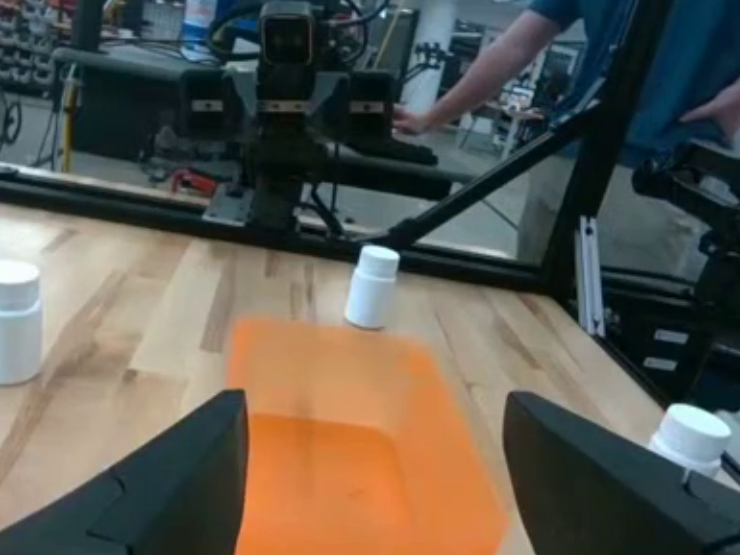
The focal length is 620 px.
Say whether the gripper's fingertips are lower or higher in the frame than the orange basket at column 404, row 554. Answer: The gripper's fingertips are higher in the frame.
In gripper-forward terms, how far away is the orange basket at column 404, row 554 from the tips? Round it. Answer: About 10 cm, forward only.
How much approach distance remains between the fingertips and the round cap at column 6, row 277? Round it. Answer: It's 26 cm.
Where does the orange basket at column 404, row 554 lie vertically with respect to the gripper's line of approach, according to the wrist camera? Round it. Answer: Offset is 12 cm down.
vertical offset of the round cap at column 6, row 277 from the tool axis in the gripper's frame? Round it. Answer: Shift 5 cm down.
